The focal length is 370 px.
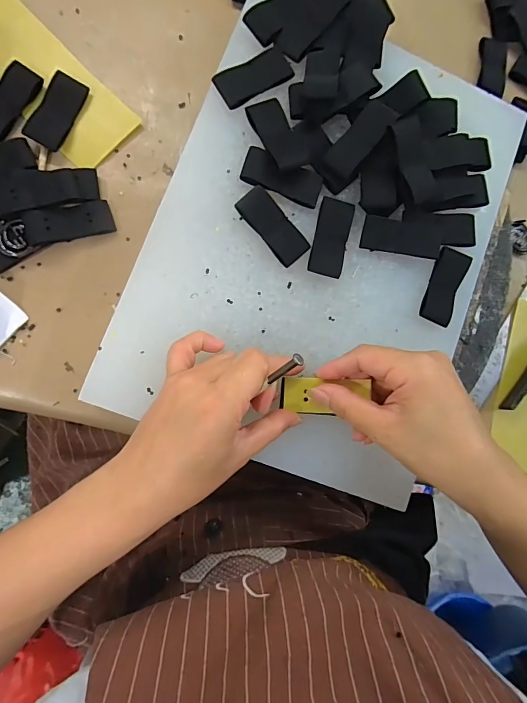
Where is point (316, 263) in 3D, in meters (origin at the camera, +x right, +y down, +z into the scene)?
(0.040, -0.067, 0.283)

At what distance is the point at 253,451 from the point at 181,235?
0.162 metres

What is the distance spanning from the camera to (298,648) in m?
0.199

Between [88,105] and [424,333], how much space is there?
1.083 ft

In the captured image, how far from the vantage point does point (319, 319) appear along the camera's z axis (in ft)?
0.941

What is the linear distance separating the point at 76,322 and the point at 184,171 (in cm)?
14.3

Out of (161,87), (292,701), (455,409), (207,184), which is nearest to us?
(292,701)

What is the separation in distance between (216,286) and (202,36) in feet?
0.758

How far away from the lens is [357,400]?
0.807 feet

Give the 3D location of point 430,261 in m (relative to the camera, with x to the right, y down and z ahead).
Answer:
(0.135, -0.073, 0.302)

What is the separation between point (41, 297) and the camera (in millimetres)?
291

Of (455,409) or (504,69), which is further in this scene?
(504,69)

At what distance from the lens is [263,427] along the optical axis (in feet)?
0.814

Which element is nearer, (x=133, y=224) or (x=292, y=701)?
(x=292, y=701)

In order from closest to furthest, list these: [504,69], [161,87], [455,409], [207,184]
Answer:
[455,409]
[207,184]
[161,87]
[504,69]

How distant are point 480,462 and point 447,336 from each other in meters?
0.115

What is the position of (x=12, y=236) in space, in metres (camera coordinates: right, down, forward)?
(-0.189, -0.087, 0.281)

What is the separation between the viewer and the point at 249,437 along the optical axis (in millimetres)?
241

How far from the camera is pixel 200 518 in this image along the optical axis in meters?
0.330

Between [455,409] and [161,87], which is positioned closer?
[455,409]

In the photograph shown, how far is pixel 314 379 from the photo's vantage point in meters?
0.273

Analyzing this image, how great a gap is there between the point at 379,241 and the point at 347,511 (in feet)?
0.822

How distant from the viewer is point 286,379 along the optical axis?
0.884 ft
